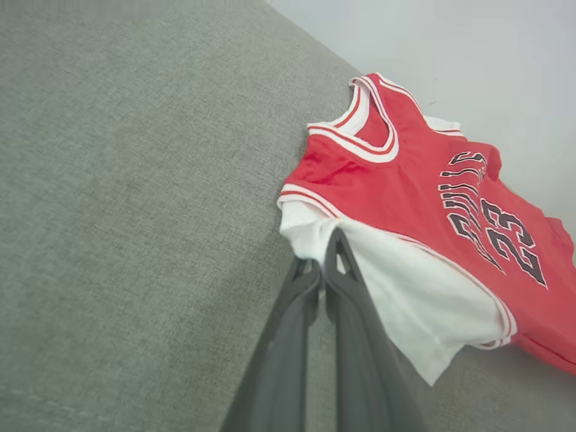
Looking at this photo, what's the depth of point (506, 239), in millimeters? Roughly 292 millimeters from the viewpoint.
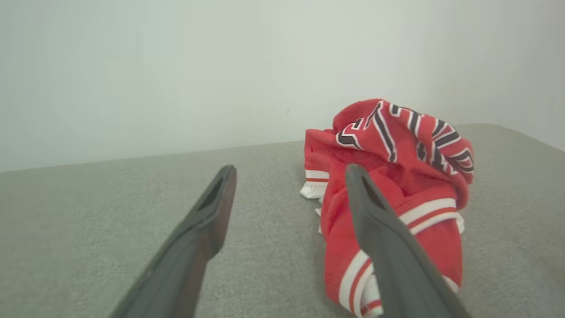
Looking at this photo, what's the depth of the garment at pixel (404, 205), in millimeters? Roughly 186 millimeters from the viewpoint.
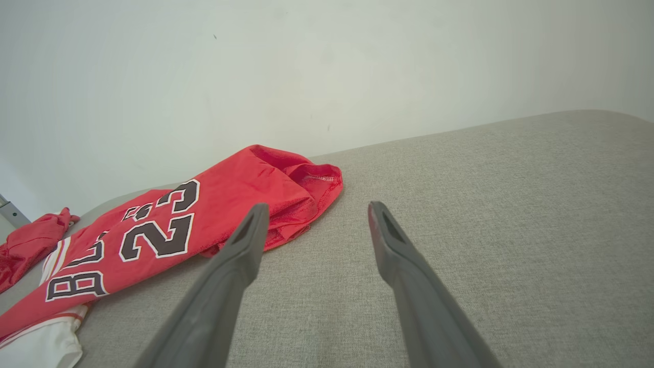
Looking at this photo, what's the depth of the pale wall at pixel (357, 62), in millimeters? Roughly 514 millimeters from the viewpoint.
